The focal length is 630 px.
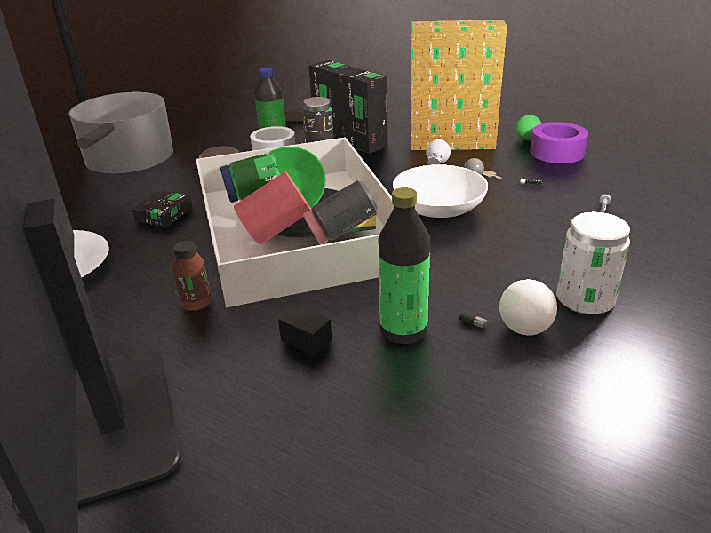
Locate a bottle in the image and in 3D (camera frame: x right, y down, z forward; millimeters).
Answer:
(190, 277), at (-235, 16, 892)

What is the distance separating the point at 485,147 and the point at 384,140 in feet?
0.736

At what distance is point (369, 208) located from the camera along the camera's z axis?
0.953 m

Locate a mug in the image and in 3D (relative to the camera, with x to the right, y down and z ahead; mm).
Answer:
(271, 208), at (-133, -92, 992)

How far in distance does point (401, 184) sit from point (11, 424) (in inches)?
34.69

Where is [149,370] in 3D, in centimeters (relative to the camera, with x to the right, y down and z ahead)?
(-26.3, 13.4, 80.1)

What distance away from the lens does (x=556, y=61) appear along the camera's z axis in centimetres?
193.7

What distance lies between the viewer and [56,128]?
160.0cm

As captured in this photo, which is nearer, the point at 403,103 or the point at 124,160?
the point at 124,160

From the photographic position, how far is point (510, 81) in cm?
178.9

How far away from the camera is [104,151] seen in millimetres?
1321

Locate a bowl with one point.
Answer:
[443,189]

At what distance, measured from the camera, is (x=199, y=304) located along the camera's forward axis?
920 millimetres

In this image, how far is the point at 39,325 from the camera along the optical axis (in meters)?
0.540

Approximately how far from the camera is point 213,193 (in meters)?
1.244

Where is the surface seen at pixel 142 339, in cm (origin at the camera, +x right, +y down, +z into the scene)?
(-29.6, 10.2, 87.0)

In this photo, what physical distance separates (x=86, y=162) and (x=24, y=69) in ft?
3.235

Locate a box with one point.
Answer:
(354, 103)

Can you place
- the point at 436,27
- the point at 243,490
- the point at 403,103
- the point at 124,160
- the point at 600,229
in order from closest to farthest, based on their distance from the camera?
1. the point at 243,490
2. the point at 600,229
3. the point at 436,27
4. the point at 124,160
5. the point at 403,103

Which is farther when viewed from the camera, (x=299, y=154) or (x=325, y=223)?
(x=299, y=154)

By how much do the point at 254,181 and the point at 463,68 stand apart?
0.518 metres
